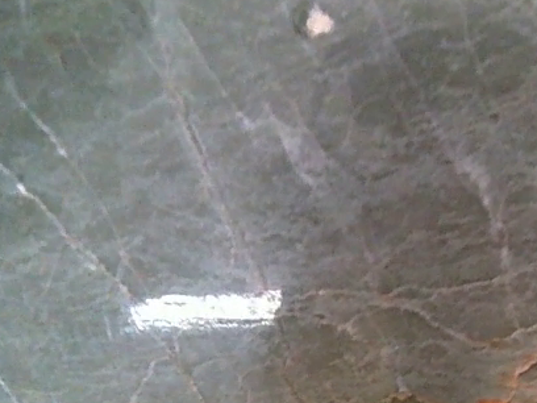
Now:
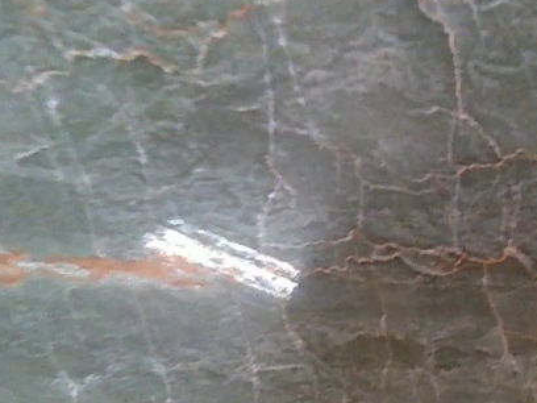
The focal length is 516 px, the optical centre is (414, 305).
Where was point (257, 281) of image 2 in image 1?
moved
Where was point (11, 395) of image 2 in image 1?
out of view
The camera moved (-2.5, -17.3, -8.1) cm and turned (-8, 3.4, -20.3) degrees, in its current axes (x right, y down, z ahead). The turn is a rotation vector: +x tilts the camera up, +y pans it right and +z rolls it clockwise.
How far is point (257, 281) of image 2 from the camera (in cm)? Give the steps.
Same point in image 1: it moved, so can't triangulate
Depth: about 8.3 cm
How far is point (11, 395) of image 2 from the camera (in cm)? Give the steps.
Same point in image 1: out of view, so can't triangulate
Depth: about 10.4 cm
